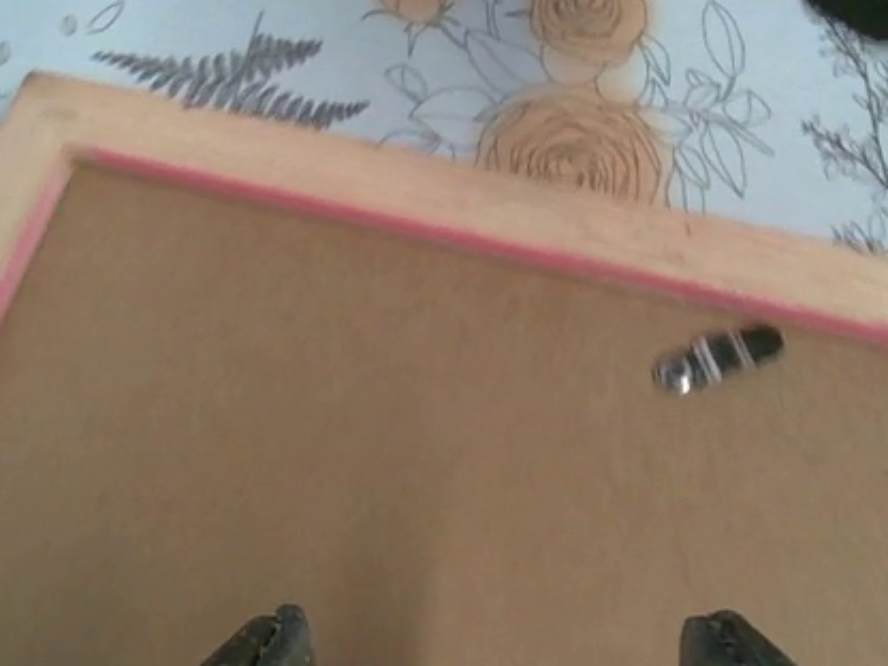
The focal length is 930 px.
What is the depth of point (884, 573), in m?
0.153
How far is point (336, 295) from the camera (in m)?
0.168
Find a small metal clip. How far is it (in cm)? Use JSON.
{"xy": [722, 353], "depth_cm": 16.2}
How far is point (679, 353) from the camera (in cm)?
16.3
